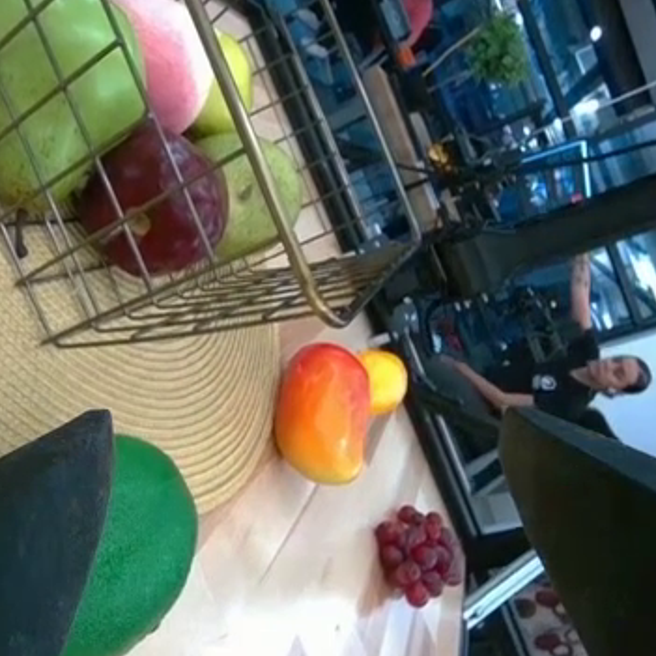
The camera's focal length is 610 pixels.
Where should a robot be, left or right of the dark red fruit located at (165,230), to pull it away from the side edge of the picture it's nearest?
right
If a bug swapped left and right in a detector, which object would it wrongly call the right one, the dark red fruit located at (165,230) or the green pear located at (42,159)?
the green pear
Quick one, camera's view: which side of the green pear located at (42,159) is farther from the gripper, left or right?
left
